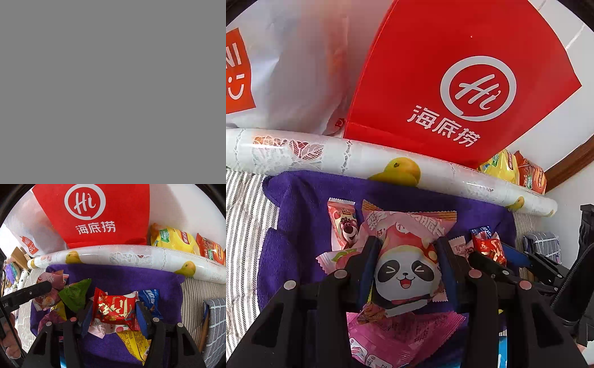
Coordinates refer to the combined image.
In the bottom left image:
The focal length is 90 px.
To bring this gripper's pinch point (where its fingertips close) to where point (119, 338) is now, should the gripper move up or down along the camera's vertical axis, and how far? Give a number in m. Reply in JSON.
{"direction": "down", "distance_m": 0.070}

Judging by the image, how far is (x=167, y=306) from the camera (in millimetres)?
133

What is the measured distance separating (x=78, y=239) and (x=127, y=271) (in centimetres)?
15.2

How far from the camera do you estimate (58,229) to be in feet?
0.54

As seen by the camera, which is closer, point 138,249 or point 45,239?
point 138,249

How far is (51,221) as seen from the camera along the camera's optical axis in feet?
0.45

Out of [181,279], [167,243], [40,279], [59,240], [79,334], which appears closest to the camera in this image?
[79,334]

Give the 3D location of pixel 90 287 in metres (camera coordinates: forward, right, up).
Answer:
(0.191, -0.054, -0.016)

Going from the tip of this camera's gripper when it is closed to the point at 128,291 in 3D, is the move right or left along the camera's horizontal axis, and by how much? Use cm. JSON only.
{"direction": "right", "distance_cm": 2.6}

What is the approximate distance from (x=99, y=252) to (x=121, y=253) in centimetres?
4.3

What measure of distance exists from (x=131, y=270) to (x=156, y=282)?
55 mm

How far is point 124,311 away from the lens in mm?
100

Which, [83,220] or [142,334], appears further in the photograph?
[83,220]

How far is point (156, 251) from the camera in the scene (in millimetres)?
138

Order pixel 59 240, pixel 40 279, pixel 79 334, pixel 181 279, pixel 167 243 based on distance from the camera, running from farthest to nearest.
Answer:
1. pixel 59 240
2. pixel 167 243
3. pixel 181 279
4. pixel 40 279
5. pixel 79 334

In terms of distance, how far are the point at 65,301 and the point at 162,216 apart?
0.33 meters

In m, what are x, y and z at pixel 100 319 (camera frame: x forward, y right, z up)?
(0.103, -0.018, -0.050)

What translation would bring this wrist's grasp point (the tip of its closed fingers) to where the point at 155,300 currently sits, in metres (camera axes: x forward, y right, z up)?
(0.017, 0.074, 0.000)

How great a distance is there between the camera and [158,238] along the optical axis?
6.84 inches

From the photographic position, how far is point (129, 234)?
0.16 m

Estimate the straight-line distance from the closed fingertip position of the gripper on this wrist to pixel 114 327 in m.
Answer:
0.05

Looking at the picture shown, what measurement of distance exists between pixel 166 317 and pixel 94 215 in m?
0.23

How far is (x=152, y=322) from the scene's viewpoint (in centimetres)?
7.1

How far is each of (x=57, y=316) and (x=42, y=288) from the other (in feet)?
0.26

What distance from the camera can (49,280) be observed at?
4.40 inches

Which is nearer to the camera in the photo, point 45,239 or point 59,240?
point 45,239

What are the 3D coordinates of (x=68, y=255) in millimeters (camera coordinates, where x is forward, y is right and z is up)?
(175, -107, 58)
